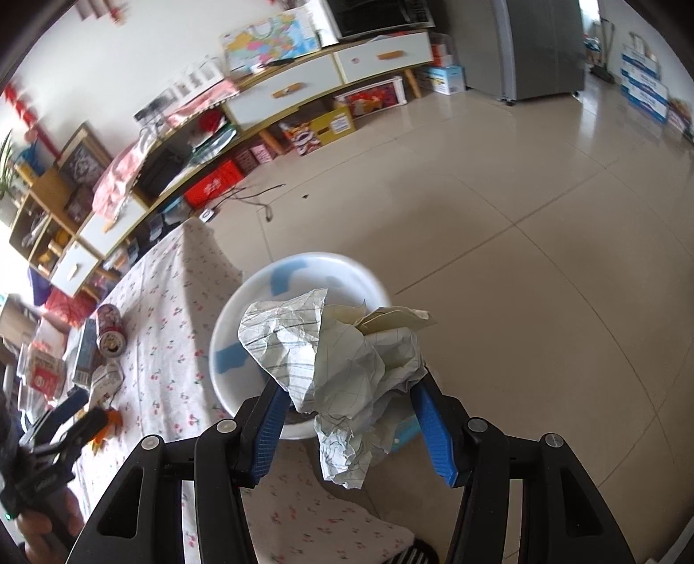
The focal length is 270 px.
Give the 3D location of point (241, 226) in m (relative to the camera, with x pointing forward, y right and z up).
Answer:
(0.919, -0.376, 0.204)

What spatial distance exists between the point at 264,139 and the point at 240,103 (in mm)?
220

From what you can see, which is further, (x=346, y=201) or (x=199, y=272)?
(x=346, y=201)

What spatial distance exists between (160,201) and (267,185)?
51.6 centimetres

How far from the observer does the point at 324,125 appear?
3.281 ft

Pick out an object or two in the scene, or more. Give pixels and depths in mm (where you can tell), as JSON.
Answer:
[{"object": "crumpled paper wad", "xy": [345, 369], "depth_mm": 90}, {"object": "white bin", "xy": [239, 310]}]

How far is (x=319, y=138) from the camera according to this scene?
103.1 centimetres

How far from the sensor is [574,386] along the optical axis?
13.87 inches

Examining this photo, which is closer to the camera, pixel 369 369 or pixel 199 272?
pixel 369 369

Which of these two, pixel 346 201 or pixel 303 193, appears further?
pixel 303 193

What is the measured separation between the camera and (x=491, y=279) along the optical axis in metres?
0.528

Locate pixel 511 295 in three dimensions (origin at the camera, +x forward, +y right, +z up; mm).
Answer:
(496, 340, -21)

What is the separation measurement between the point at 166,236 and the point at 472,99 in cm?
138.0

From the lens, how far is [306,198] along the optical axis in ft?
2.873

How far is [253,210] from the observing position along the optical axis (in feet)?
3.105

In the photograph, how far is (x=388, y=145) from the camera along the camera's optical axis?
92.6 centimetres

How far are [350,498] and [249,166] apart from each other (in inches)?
51.23

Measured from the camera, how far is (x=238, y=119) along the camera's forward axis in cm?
90.1
